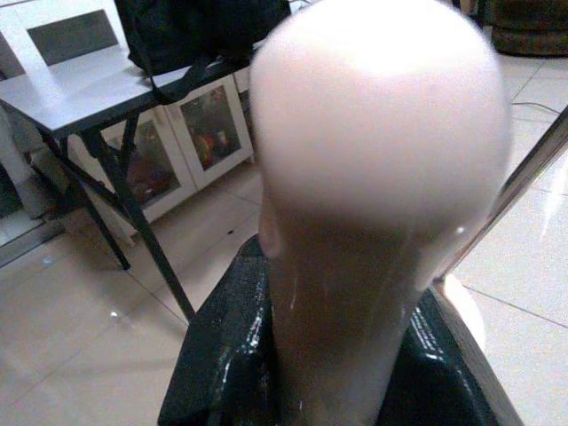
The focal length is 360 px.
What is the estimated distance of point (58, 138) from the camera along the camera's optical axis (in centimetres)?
49.9

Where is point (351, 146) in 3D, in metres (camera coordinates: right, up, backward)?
(0.009, 0.010, -0.051)

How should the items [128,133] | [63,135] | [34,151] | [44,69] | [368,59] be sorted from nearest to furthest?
[368,59] < [63,135] < [128,133] < [44,69] < [34,151]

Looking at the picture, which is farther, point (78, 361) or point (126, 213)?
point (78, 361)

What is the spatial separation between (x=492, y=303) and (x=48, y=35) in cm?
135.3

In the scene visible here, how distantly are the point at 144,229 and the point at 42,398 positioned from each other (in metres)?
0.593

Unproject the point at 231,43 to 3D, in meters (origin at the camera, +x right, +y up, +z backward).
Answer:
(-0.091, 0.286, -0.588)

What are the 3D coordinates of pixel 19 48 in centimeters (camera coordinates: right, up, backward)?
(-69.1, 43.2, -90.9)

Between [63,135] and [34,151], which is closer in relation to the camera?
[63,135]

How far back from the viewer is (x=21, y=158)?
1180 mm

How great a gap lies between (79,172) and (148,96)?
1.127 feet

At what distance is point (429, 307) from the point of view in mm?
63

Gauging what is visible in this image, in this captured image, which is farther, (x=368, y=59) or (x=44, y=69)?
(x=44, y=69)

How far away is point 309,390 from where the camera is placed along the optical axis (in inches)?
2.39

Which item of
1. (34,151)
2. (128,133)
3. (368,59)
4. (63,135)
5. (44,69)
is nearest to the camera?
(368,59)

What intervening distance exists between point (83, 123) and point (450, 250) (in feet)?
1.869

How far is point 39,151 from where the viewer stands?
1.178 metres

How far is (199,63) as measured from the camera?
1.957 feet

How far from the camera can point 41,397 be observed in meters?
0.904

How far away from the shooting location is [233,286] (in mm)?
66

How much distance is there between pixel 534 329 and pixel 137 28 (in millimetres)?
1038

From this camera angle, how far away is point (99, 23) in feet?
3.285

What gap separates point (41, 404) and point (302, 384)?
1128 millimetres
